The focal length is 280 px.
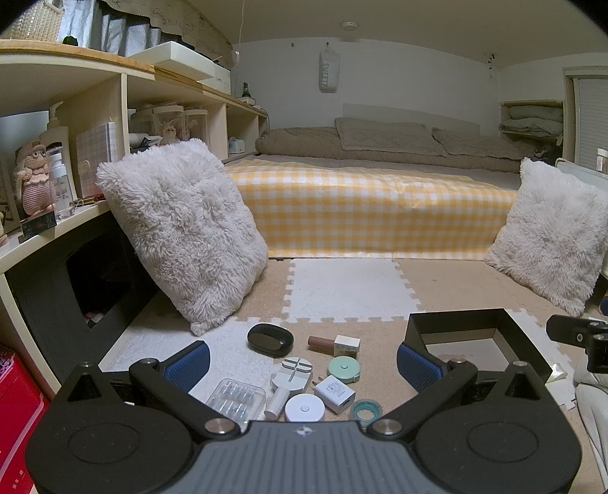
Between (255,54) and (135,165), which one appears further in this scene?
(255,54)

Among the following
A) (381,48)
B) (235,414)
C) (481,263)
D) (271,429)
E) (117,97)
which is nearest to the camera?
(271,429)

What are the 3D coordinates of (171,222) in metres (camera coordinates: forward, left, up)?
(0.450, 0.228, 0.094)

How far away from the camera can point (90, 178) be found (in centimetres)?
43.0

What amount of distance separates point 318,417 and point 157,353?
1.012 feet

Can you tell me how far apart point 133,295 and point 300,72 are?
199.0cm

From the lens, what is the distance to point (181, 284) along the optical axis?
1.529ft

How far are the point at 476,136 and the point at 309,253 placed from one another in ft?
6.328

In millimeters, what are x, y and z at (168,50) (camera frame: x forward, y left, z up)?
(427, 300, 506)

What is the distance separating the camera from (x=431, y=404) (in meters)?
0.068

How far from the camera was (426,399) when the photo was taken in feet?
0.232

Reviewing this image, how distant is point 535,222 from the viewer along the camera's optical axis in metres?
0.573

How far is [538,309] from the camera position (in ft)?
1.724

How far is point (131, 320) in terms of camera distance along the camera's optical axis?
1.748 ft

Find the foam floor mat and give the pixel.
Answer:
[341,288]

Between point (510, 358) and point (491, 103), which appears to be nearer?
point (510, 358)

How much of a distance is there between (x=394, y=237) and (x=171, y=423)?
2.550 ft

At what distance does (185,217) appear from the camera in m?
0.461
